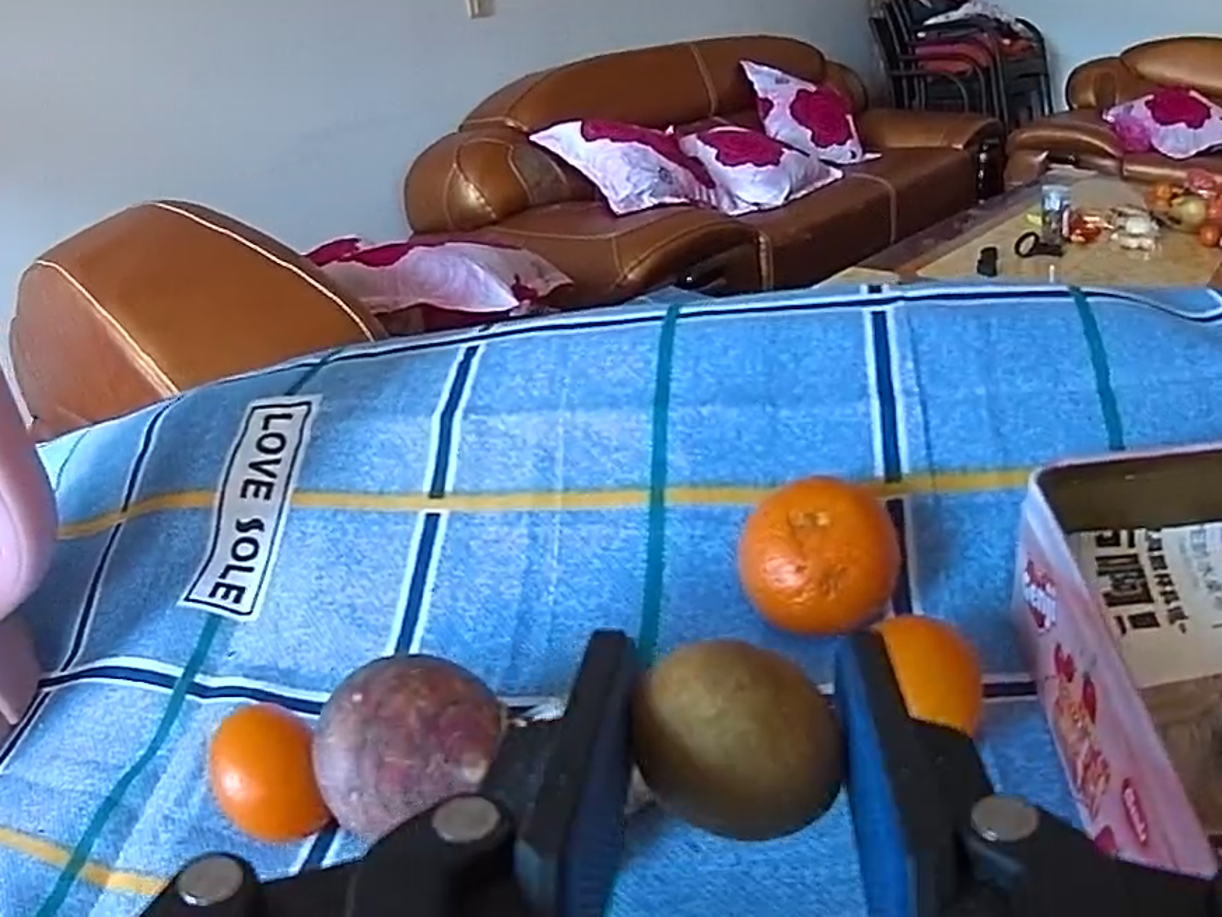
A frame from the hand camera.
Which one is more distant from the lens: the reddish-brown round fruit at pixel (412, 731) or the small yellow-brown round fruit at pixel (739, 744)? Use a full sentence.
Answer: In terms of distance to the camera, between the reddish-brown round fruit at pixel (412, 731) and the small yellow-brown round fruit at pixel (739, 744) the larger belongs to the reddish-brown round fruit.
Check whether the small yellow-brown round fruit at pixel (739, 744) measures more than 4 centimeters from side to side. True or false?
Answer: false
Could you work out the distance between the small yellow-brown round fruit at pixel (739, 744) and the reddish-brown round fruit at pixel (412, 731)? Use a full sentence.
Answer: A straight line from the small yellow-brown round fruit at pixel (739, 744) to the reddish-brown round fruit at pixel (412, 731) would be 10.8 centimeters long.
